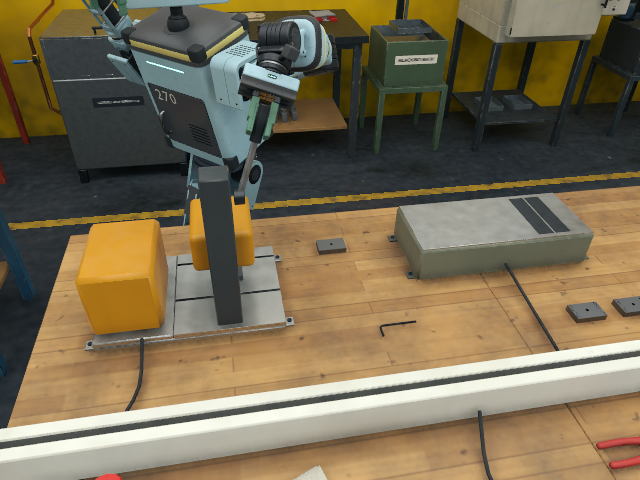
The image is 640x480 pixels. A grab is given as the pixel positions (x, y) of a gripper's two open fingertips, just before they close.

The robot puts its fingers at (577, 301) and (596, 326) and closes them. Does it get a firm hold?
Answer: Yes

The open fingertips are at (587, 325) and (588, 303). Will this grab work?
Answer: Yes

